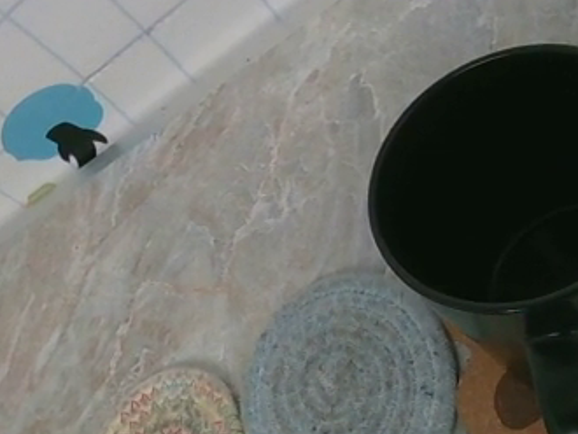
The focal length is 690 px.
[request] closest to cam between the point at (265, 314) and the point at (333, 53)?
[reply] The point at (265, 314)
[request] the point at (528, 352) further from lens than the point at (218, 97)
[reply] No
[request] Is it the point at (302, 224) or the point at (251, 98) that's closer to the camera?
[reply] The point at (302, 224)
[request] What depth would a depth sensor at the camera report for the point at (58, 315)? (Unit: meters) No need to be exact.
[reply] 0.45 m
[request] Now find how far the point at (218, 97) is from the point at (58, 315). (Unit: meters) No need to be exact.
[reply] 0.18 m
[request] Estimate the distance that separates the point at (333, 53) and the point at (251, 98). (Unit: meters) No need to be exact.
[reply] 0.06 m
